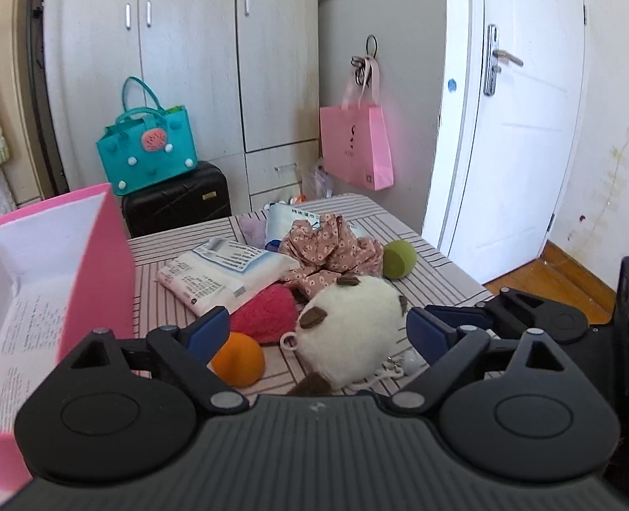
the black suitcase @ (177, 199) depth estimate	0.871 m
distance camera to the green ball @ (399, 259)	0.308 m
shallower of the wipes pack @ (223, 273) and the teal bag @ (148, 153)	The wipes pack
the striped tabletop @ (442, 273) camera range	0.334 m
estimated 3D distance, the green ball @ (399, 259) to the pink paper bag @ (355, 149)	0.736 m
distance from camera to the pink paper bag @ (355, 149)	0.955 m
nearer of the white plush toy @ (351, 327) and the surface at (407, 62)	The white plush toy @ (351, 327)
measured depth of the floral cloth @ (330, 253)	0.265 m
